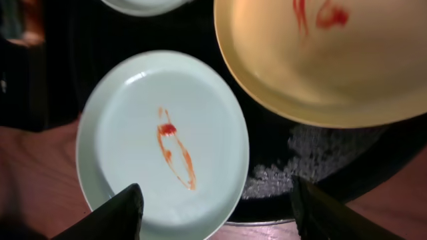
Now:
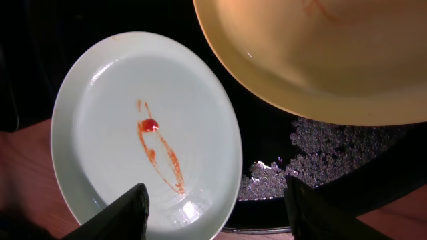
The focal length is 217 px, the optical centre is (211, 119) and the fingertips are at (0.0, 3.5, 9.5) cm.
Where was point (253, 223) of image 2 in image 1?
[255, 216]
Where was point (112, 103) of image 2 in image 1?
[135, 109]
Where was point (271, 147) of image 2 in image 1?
[271, 151]
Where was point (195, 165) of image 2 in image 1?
[207, 165]
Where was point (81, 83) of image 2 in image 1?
[110, 90]
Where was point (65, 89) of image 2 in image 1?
[96, 95]
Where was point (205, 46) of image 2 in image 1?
[221, 66]
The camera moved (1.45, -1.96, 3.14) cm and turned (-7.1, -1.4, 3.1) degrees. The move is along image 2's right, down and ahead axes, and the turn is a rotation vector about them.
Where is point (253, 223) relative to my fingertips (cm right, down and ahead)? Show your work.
In image 1: (255, 216)
Lens distortion: small
Without the rotation = (255, 216) rotated by (7.1, 1.4, -3.1) degrees = (263, 183)
Parallax in y = 183 - 223 = -40 px
Pixels from centre = 183 - 119 = 64 px
Depth = (focal length × move down - pixels from centre × move ahead) / parallax = (217 × (-1.96) - 64 × 3.14) / (-40) = (-425.32 - 200.96) / (-40) = -626.28 / (-40) = 15.7 cm
Right of the camera = (x - centre x) × depth / focal length = (253 - 211) × 15.7 / 217 = 3.0 cm
Down from the camera = (y - centre y) × depth / focal length = (223 - 119) × 15.7 / 217 = 7.5 cm
Offset = (right, down, depth) - fingertips = (3.0, 7.5, 15.7) - (0.0, 3.5, 9.5) = (3.0, 4.0, 6.2) cm
Is that point where the fingertips would close? no
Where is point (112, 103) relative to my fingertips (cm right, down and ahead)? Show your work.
In image 1: (135, 109)
Lens distortion: small
Without the rotation = (135, 109) rotated by (7.1, 1.4, -3.1) degrees = (139, 86)
Parallax in x = 139 - 112 = 27 px
Pixels from centre = 139 - 211 = -72 px
Depth = (focal length × move right - pixels from centre × move ahead) / parallax = (217 × 1.45 - (-72) × 3.14) / 27 = (314.65 - (-226.08)) / 27 = 540.73 / 27 = 20.0 cm
Right of the camera = (x - centre x) × depth / focal length = (112 - 211) × 20.0 / 217 = -9.1 cm
Down from the camera = (y - centre y) × depth / focal length = (103 - 119) × 20.0 / 217 = -1.5 cm
Offset = (right, down, depth) - fingertips = (-9.1, -1.5, 20.0) - (0.0, 3.5, 9.5) = (-9.1, -5.0, 10.5) cm
Is that point where the fingertips would close? no
